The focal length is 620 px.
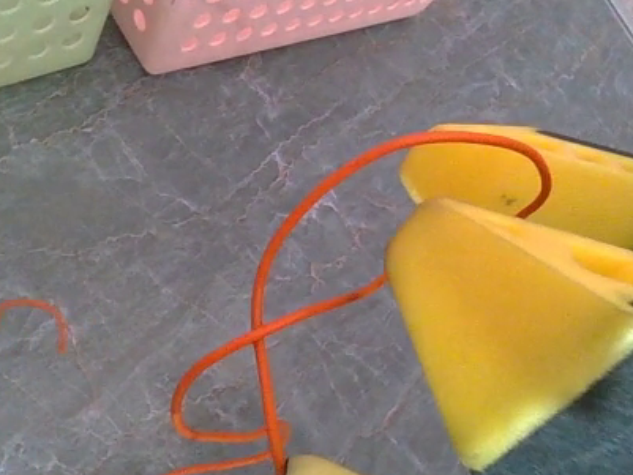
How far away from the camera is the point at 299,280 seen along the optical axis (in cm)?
27.1

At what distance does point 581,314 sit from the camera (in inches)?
3.23

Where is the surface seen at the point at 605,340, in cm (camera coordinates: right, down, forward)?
(3.6, 1.3, 7.9)

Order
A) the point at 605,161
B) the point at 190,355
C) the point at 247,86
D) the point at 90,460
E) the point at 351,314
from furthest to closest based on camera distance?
the point at 247,86 → the point at 351,314 → the point at 190,355 → the point at 90,460 → the point at 605,161

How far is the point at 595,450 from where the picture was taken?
0.282 ft

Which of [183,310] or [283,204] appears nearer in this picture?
[183,310]

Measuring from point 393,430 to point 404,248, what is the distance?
0.179 meters

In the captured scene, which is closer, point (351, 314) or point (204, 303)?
point (204, 303)

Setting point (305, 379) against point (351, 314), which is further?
point (351, 314)

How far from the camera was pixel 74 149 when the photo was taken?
246 millimetres

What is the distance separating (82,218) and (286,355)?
0.321 feet

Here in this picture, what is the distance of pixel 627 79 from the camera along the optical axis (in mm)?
481

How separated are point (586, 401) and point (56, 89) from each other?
0.778ft

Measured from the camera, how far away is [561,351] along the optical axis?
0.273 ft

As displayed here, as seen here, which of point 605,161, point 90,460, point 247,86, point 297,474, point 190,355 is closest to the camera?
point 297,474

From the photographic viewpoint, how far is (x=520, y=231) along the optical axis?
96mm

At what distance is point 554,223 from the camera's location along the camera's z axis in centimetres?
14.8

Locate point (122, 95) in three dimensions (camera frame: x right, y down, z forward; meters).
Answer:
(-0.084, -0.062, 0.267)

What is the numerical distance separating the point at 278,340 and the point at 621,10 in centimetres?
53.0

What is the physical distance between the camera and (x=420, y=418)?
0.272 metres

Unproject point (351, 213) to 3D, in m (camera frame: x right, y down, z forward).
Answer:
(0.016, -0.011, 0.301)

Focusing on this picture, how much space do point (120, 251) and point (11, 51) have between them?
8.3 centimetres

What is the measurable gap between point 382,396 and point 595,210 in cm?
14.7
